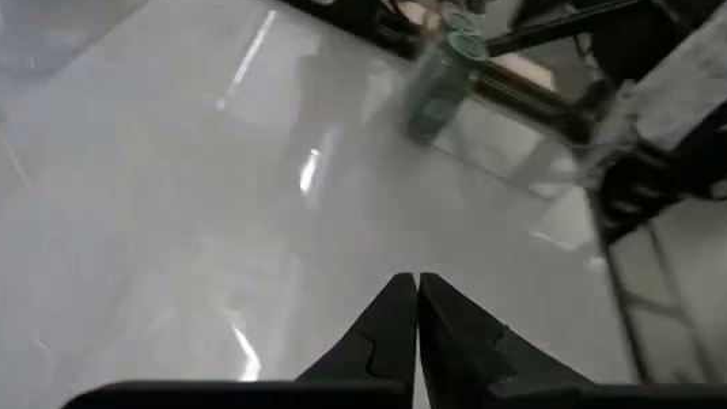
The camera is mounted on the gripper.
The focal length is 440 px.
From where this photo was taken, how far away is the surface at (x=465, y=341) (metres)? Looking through the camera, the surface at (x=465, y=341) is about 0.069m away.
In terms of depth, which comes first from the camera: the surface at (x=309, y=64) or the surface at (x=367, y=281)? Weighing the surface at (x=309, y=64) against the surface at (x=367, y=281) for camera distance, the nearer is the surface at (x=367, y=281).
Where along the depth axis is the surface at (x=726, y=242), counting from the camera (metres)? The distance from the camera to the surface at (x=726, y=242) is 1.949m.
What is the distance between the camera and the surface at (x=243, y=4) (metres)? The surface at (x=243, y=4) appears at a camera distance of 0.524m.
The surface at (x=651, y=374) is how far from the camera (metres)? As far as I can tell, the surface at (x=651, y=374) is 0.411m from the camera.
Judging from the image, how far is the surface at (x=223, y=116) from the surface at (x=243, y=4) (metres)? The surface at (x=223, y=116) and the surface at (x=243, y=4) are 0.194m apart.
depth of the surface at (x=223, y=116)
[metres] The distance between the lens and the surface at (x=223, y=116) is 0.405m.
